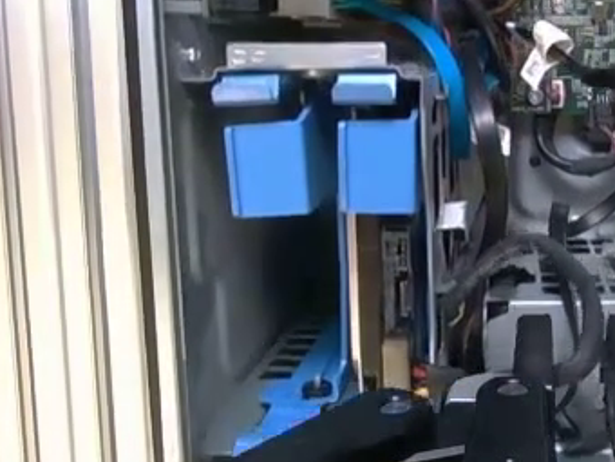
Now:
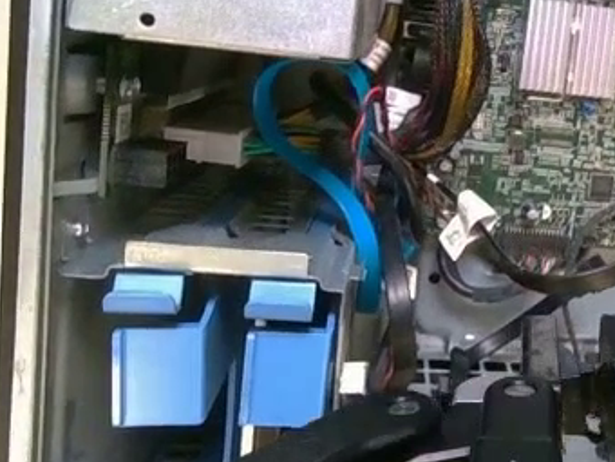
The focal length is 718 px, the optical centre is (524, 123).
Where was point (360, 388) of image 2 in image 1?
[460, 223]
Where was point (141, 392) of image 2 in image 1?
[253, 182]
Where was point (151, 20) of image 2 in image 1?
out of view
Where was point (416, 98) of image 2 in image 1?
out of view
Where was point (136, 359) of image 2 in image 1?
[245, 152]
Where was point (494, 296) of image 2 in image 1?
[593, 167]
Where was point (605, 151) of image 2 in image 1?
out of view
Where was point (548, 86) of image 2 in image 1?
out of view
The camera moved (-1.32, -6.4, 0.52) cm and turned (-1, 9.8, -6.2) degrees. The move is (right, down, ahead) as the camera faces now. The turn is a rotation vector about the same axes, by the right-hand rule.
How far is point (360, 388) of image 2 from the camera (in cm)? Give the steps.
Match in image 1: (460, 223)
Lens distortion: small
Corrected for the turn = (460, 223) rotated by (1, -9.8, 6.2) degrees = (323, 199)
Parallax in y = 199 − 388 = -189 px
Pixels from centre = 199 − 123 = 76 px
Depth = (focal length × move down − pixels from centre × move ahead) ÷ parallax = (718 × (-6.4) − 76 × 0.52) ÷ (-189) = (-4595.2 − 39.52) ÷ (-189) = -4634.72 ÷ (-189) = 24.5 cm
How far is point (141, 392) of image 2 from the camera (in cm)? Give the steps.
Match in image 1: (253, 182)
Lens distortion: small
Corrected for the turn = (253, 182) rotated by (1, -9.8, 6.2) degrees = (97, 135)
Parallax in y = 135 − 392 = -257 px
Pixels from centre = 135 − 123 = 12 px
Depth = (focal length × move down − pixels from centre × move ahead) ÷ parallax = (718 × (-6.4) − 12 × 0.52) ÷ (-257) = (-4595.2 − 6.24) ÷ (-257) = -4601.44 ÷ (-257) = 17.9 cm
